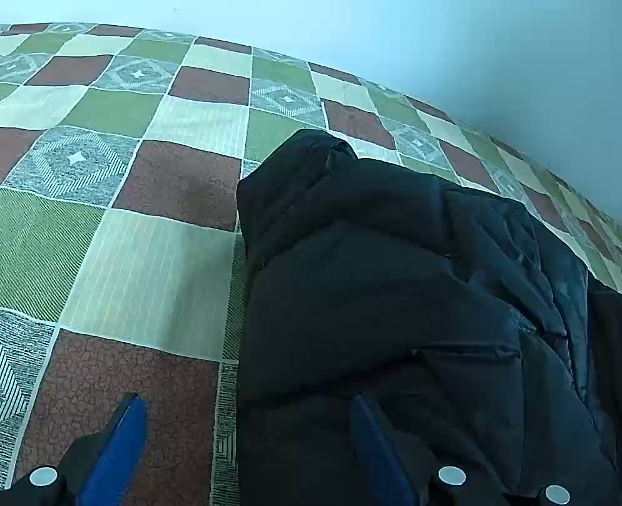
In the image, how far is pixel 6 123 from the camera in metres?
0.291

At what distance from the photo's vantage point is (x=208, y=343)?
21.4 centimetres

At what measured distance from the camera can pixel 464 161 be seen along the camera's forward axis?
1.869ft

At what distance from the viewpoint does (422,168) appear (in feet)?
1.587

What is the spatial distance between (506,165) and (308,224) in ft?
2.042

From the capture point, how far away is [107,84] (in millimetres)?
393

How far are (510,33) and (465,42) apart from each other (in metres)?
0.115

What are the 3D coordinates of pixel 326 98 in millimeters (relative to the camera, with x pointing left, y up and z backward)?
(-29, 226, -534)

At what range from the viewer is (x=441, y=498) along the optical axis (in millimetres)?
65

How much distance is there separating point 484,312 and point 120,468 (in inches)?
4.93

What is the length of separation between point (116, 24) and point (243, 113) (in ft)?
1.394

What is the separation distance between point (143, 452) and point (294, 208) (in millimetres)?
145

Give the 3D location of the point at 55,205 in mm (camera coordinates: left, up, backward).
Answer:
(187, 41, -240)

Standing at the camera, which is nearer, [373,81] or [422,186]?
[422,186]

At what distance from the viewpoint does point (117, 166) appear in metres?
0.294

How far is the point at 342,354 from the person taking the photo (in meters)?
0.136

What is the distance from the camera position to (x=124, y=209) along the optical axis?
10.37 inches

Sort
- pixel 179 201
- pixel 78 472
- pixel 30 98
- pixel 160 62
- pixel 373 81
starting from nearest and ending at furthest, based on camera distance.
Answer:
pixel 78 472
pixel 179 201
pixel 30 98
pixel 160 62
pixel 373 81

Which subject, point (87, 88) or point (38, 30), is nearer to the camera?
point (87, 88)

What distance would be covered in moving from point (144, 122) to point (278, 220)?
0.241 meters

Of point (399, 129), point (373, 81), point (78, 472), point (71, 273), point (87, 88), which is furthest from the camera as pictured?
point (373, 81)

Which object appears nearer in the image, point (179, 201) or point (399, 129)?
point (179, 201)

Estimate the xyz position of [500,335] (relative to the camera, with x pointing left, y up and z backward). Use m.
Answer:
(-0.067, -0.026, -0.120)
